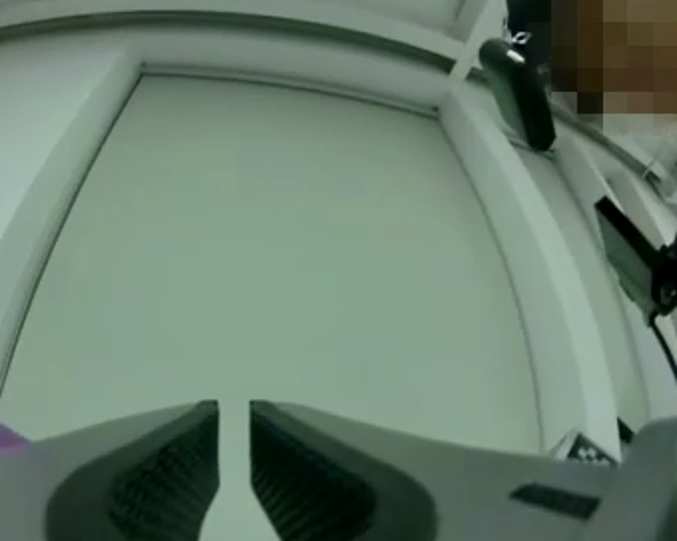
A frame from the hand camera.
Prompt: Depth estimate for point column 472, row 260, please.
Response: The depth is 107.2 cm.

Prompt: How far away does point column 232, row 168 sit from the point where this was shot?
Response: The camera is 89.9 cm from point column 232, row 168.

Prompt: Check which of point column 126, row 144 and point column 350, row 52 is farther from the camera.
Response: That's point column 350, row 52.

Prompt: How much depth separates point column 112, row 124 from point column 172, row 100?
Response: Around 16.6 cm deeper.

